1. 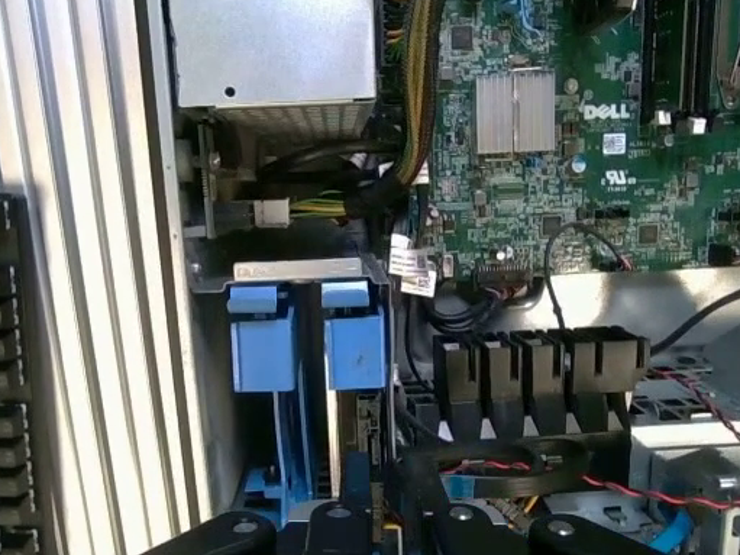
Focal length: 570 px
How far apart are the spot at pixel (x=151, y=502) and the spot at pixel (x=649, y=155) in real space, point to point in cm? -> 39.2 centimeters
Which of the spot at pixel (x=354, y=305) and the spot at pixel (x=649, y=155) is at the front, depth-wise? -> The spot at pixel (x=354, y=305)
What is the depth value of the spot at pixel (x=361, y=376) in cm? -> 20.6 centimeters
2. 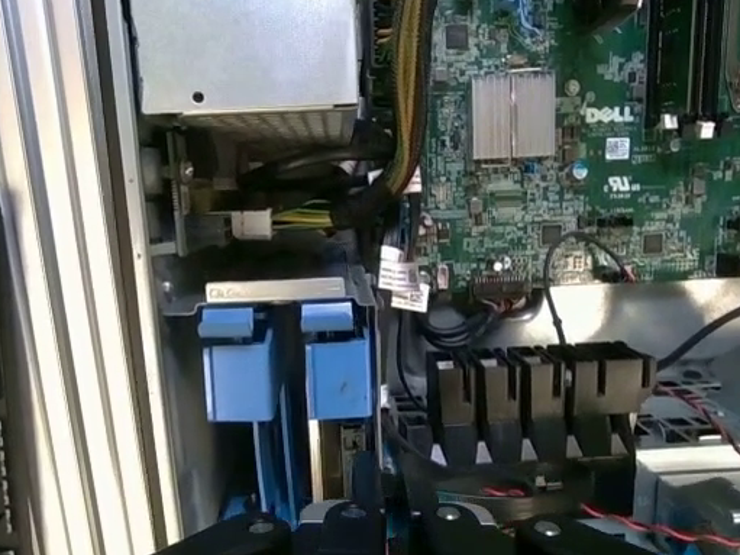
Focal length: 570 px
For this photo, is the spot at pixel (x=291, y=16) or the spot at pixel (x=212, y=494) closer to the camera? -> The spot at pixel (x=291, y=16)
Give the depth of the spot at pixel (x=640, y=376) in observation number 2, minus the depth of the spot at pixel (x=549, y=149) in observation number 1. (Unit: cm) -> -7.2 centimeters
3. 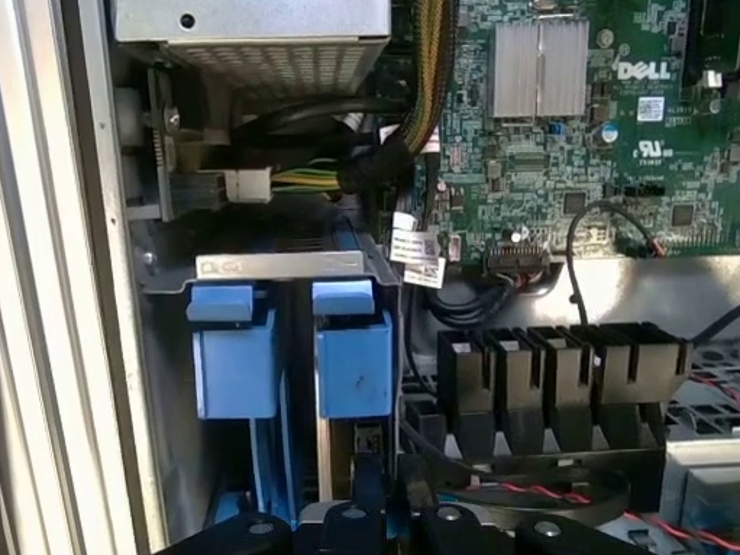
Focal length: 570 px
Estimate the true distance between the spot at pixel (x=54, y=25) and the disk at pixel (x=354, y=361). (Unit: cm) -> 24.6 centimeters
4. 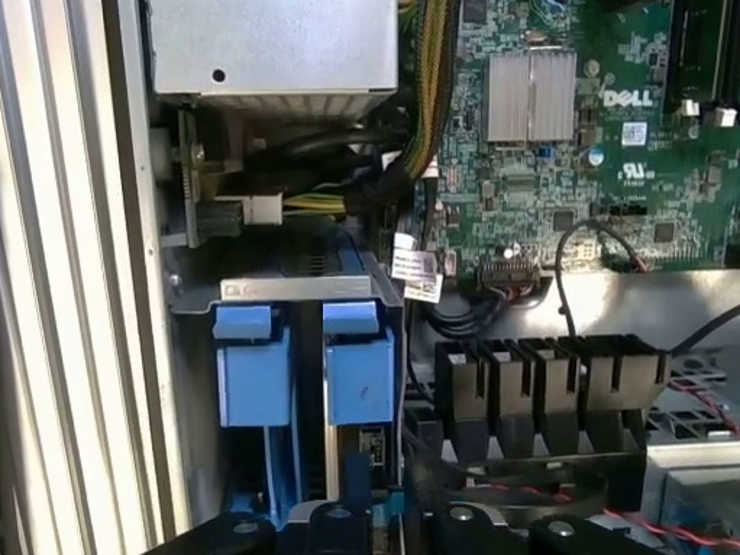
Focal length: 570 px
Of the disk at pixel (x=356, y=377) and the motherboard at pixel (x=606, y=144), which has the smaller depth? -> The disk
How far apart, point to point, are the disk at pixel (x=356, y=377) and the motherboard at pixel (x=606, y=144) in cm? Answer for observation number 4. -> 21.2 centimeters
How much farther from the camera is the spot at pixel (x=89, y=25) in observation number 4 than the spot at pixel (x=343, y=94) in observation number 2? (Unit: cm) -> 12.9 centimeters
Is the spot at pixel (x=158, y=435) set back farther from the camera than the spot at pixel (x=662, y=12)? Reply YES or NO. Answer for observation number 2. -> NO
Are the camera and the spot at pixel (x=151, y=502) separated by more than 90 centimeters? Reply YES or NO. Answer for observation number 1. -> NO
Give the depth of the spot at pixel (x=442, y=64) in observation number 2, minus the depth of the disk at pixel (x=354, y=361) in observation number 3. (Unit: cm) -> 14.9 centimeters
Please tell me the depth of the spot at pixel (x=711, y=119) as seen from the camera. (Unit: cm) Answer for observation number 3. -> 29.5 centimeters
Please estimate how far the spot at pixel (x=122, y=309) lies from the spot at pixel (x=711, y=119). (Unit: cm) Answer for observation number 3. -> 29.5 centimeters
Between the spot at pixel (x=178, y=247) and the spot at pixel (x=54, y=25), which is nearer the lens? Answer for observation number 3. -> The spot at pixel (x=178, y=247)
